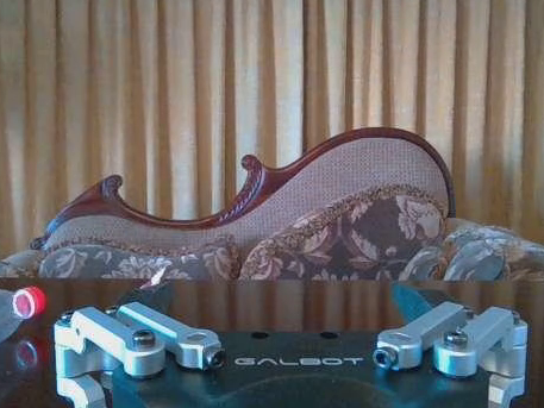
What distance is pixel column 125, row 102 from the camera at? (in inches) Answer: about 93 in
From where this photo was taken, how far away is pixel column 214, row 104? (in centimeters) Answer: about 236 cm
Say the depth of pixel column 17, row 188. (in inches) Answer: about 95 in
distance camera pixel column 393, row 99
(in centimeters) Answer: about 240 cm
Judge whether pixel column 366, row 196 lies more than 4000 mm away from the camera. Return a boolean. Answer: false
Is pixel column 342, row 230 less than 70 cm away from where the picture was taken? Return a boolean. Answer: false
